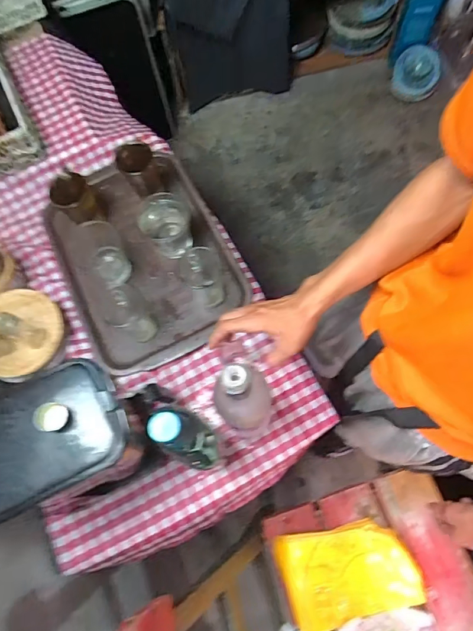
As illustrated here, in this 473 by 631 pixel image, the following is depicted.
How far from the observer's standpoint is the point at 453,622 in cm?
78.6

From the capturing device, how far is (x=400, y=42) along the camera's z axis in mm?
1558

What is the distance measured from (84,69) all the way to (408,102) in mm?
1238

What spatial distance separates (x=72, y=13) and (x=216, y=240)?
90.8cm

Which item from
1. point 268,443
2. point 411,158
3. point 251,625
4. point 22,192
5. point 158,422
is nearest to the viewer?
point 158,422

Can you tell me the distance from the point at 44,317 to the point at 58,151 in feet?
1.169

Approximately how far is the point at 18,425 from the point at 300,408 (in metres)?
0.418

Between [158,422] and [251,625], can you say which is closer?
[158,422]

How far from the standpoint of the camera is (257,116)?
1.701 meters

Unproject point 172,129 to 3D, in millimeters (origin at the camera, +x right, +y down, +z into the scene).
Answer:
(-264, -762, 1729)

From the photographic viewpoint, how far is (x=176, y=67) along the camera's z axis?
1511 mm

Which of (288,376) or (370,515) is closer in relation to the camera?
(288,376)

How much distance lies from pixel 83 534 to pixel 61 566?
5.2cm

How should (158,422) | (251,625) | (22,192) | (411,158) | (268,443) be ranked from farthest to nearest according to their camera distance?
(411,158) → (251,625) → (22,192) → (268,443) → (158,422)

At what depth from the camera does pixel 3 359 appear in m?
0.698

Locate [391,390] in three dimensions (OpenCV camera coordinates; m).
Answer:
(0.195, 0.094, 0.528)

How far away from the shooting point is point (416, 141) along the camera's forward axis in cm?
159.9

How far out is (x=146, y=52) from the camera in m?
1.413

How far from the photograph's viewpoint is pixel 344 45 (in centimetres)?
165.0

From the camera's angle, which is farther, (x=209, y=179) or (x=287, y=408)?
(x=209, y=179)

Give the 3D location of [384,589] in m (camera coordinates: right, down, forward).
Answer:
(0.284, 0.526, 0.810)

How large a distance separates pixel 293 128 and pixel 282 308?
142.1 cm

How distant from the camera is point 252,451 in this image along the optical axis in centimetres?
67.9
